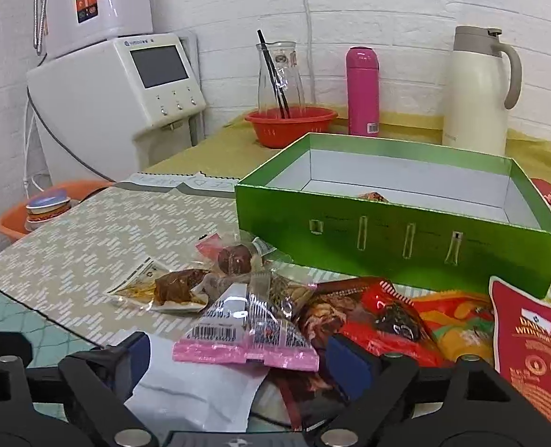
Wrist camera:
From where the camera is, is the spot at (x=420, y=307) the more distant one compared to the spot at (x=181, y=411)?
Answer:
yes
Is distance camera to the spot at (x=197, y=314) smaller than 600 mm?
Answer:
yes
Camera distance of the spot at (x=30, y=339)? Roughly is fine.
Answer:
221 mm
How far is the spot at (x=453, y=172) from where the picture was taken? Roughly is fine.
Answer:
401 mm
